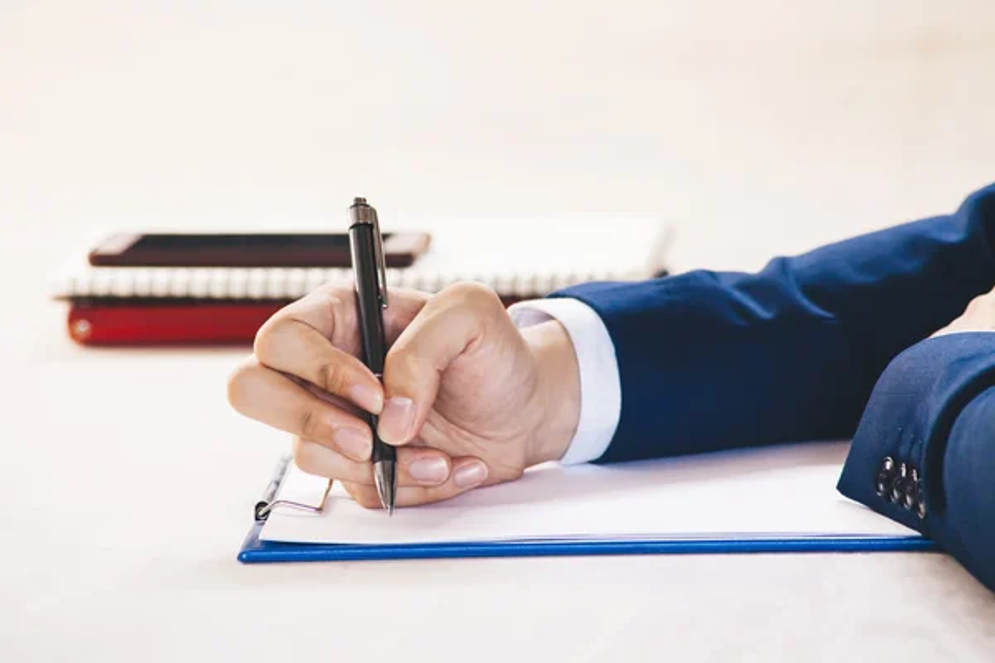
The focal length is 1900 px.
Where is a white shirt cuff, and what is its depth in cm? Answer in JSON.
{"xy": [589, 368], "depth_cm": 77.1}
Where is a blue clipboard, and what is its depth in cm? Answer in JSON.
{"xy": [553, 546], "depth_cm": 66.3}
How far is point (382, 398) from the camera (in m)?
0.689
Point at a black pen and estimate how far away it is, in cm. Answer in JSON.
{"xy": [372, 327], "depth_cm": 71.6}
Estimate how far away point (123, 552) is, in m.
0.681
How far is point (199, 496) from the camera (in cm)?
74.1
